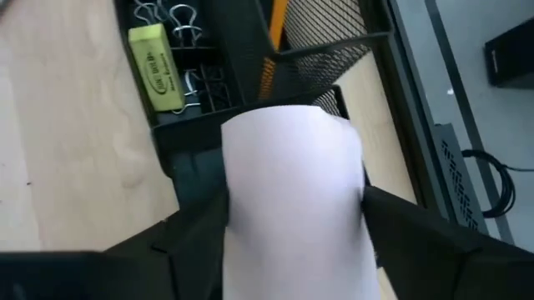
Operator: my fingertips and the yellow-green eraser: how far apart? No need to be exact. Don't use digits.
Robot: Four inches.
